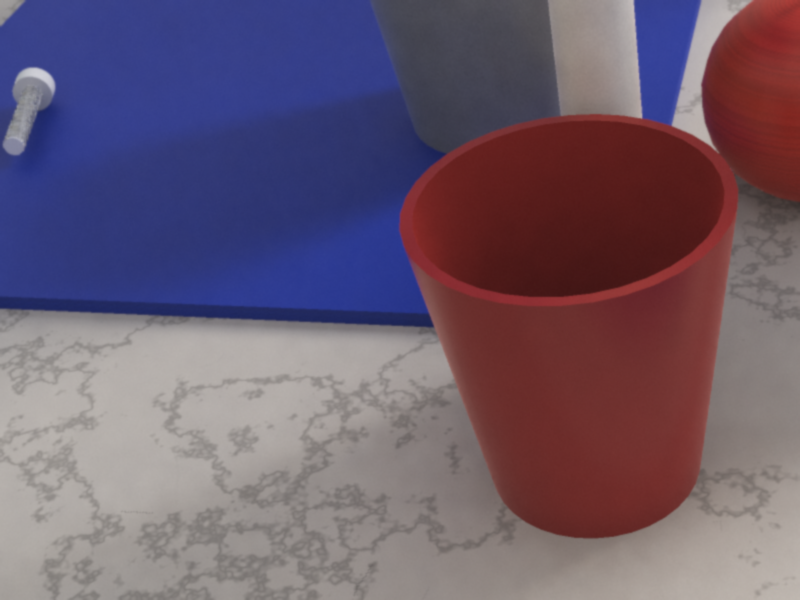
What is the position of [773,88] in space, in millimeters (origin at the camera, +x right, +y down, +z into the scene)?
(107, -61, 427)

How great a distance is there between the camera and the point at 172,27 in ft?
2.056

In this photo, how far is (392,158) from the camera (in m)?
0.514

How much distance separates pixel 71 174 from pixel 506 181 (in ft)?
0.735

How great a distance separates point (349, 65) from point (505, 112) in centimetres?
10.4

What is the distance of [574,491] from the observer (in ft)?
1.163

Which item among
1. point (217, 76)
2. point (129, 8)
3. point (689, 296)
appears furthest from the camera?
point (129, 8)

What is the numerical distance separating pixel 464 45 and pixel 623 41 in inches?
4.59

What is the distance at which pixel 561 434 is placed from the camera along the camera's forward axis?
34.0cm

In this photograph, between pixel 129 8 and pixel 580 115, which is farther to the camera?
pixel 129 8

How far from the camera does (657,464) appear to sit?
35.2 cm

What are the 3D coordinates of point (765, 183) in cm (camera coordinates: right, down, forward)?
(11.0, -3.5, 44.7)

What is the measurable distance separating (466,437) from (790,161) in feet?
0.414

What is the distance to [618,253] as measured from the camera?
0.381 meters

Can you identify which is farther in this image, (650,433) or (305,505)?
(305,505)

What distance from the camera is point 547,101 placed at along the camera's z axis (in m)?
0.492

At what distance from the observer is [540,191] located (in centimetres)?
37.6

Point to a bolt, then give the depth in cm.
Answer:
(29, 101), 57.0 cm
